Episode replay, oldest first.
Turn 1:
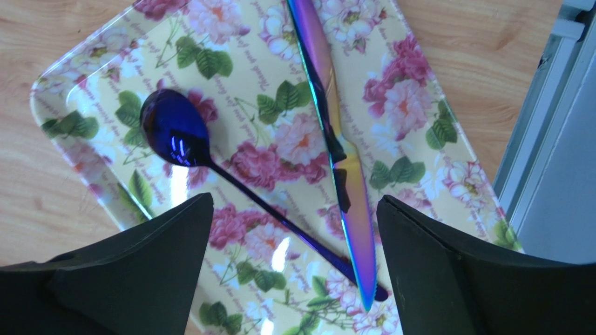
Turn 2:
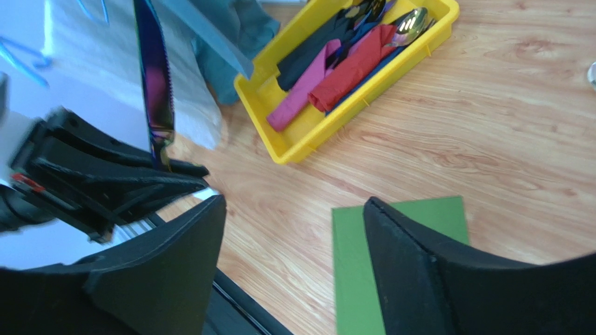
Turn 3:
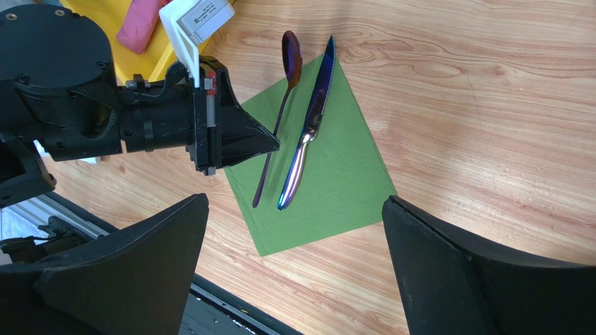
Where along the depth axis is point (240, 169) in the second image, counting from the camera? 66.4 cm.
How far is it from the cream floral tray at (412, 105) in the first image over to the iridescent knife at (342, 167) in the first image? 5.9 cm.
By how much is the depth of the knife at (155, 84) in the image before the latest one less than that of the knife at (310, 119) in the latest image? 16.2 cm.
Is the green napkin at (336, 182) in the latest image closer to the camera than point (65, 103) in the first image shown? No.
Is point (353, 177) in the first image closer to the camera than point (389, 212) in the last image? No.
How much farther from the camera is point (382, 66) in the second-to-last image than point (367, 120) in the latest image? 18.1 cm.
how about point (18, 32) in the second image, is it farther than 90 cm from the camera No.
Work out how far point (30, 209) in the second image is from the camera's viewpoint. 23.5 cm.
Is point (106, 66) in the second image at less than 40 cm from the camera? No.
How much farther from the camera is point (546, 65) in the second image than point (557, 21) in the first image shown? 21.3 cm.
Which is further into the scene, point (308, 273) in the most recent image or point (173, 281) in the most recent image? Point (308, 273) in the most recent image.
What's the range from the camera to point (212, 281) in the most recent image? 46.5 cm.
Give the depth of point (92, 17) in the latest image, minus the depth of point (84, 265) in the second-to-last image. 37.8 cm.
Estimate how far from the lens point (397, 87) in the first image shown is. 18.5 cm.
